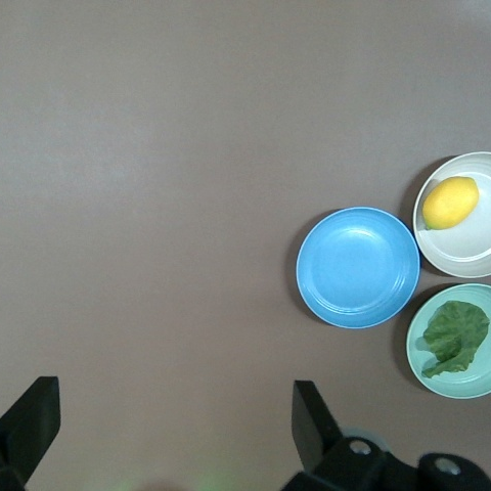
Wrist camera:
Q1. Judging by true size rather than image size, which is smaller: the lemon or the blue plate at pixel (358, 258)?
1. the blue plate
2. the lemon
A1. 2

Q2. where is the leaf at pixel (458, 326) relative to the lemon at pixel (449, 204) in camera left/right, up/down, forward/back terms?
1. right 6.3 cm, down 19.5 cm and forward 7.6 cm
2. left 6.3 cm, down 19.5 cm and forward 7.6 cm
3. left 6.3 cm, up 19.5 cm and forward 7.6 cm
4. right 6.3 cm, up 19.5 cm and forward 7.6 cm
A2. 1

Q3. In terms of the image's left and right, which way does the leaf go to reach the blue plate at pixel (358, 258)?
1. left
2. right
A3. 1

